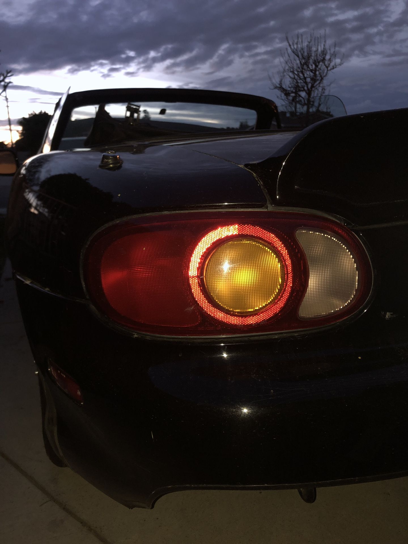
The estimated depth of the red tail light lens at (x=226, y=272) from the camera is 95 centimetres.
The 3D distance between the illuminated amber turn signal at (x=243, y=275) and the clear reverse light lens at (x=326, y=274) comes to 11 centimetres.
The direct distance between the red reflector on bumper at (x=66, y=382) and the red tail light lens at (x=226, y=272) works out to 29 centimetres.
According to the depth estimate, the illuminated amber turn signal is 95 centimetres from the camera.
